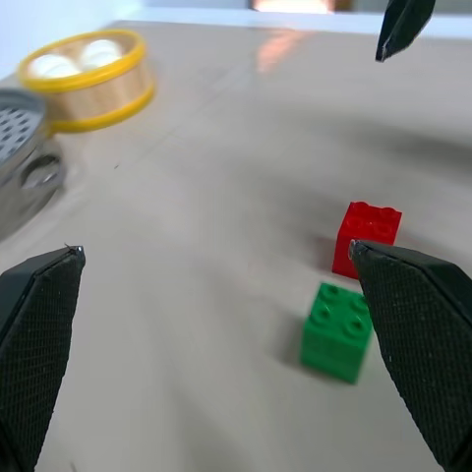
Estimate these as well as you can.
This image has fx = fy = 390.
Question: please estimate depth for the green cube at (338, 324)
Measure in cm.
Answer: Approx. 18.4 centimeters

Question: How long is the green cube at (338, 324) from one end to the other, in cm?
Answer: Approx. 4.4 centimeters

